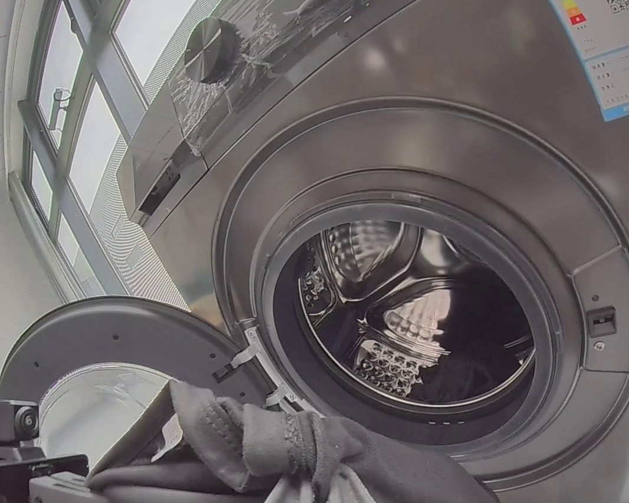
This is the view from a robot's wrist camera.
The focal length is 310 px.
Prompt: Estimate the distance between the camera and the spot at (460, 154). Roughly is fine. Answer in a sentence.
Response: The spot at (460, 154) has a depth from the camera of 194 mm.

Prompt: Depth-wise, the spot at (204, 309) or the spot at (558, 381): which comes first? Answer in a sentence.
Response: Of the spot at (204, 309) and the spot at (558, 381), the camera is closer to the spot at (558, 381).

Prompt: Where along the depth axis is the spot at (58, 263), counting from the camera? Roughly is fine. Answer in a sentence.
Response: The spot at (58, 263) is at a depth of 2668 mm.

Prompt: How far off is the spot at (478, 240) from whoever took this picture? Roughly is fine. Answer in a sentence.
Response: In this image, the depth of the spot at (478, 240) is roughly 206 mm.

Prompt: The spot at (478, 240) and the spot at (460, 154): distance? Roughly is fine. Answer in a sentence.
Response: A string stretched from the spot at (478, 240) to the spot at (460, 154) would measure 61 mm.

Prompt: Which object lies further away from the lens, the spot at (467, 74) or the spot at (128, 375)? Answer in a sentence.
Response: Between the spot at (128, 375) and the spot at (467, 74), the one that lies farther from the camera is the spot at (128, 375).

Prompt: Judging from the image, how far is the spot at (204, 309) from the spot at (467, 74)? Roughly is fine. Reply in plain English.
Response: Straight-line distance, the spot at (204, 309) to the spot at (467, 74): 414 mm.

